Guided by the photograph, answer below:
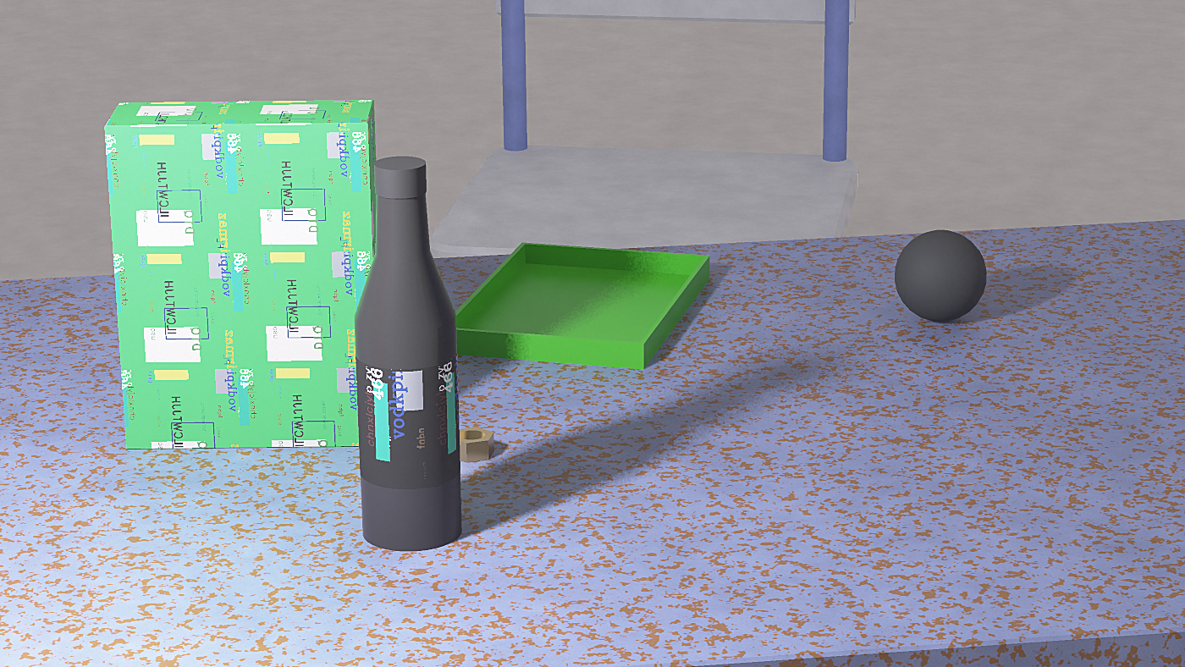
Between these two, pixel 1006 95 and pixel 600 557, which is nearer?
pixel 600 557

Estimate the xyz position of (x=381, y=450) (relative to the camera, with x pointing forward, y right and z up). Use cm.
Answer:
(168.3, -12.4, -6.9)

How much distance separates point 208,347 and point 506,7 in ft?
5.112

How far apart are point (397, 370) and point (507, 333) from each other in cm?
35.8

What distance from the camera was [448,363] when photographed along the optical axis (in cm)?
167.7

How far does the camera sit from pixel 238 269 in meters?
1.822

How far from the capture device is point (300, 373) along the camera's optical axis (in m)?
1.845

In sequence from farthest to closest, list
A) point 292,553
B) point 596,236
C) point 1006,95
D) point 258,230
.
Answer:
point 1006,95 → point 596,236 → point 258,230 → point 292,553

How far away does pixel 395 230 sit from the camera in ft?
5.416

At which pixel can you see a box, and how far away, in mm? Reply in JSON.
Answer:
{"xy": [240, 269], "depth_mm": 1822}

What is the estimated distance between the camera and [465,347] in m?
2.027

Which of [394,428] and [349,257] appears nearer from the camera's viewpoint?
[394,428]

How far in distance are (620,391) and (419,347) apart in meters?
0.321

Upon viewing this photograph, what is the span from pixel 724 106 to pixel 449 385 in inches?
148.27

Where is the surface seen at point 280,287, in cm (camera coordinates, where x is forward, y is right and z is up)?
(182.6, -19.9, 2.9)

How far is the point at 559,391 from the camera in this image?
1.957m

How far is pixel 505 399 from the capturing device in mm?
1944

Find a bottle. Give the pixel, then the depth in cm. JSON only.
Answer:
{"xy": [406, 376], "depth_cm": 166.4}

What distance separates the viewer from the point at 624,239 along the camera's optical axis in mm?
3058
